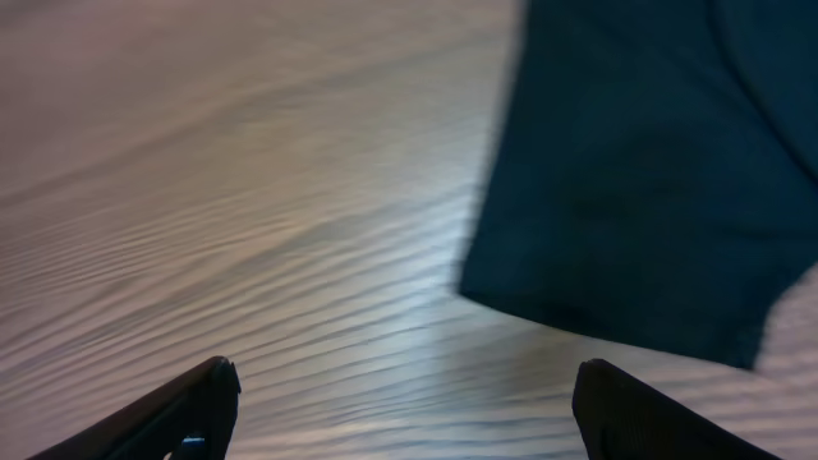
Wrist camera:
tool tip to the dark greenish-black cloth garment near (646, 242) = 16.9cm
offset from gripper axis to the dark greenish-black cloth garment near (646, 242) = 12.1cm to the right; 2.2cm down
